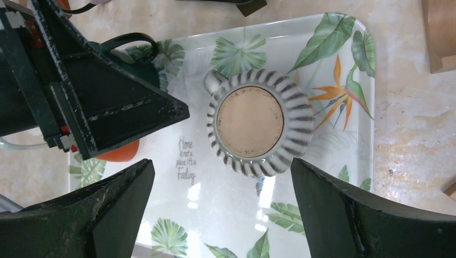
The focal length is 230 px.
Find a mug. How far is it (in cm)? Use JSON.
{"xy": [260, 114], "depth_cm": 18.9}
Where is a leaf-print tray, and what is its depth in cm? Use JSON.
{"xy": [220, 213], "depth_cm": 29.0}
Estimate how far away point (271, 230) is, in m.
0.27
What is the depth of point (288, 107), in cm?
18.5
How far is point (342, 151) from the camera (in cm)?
23.6
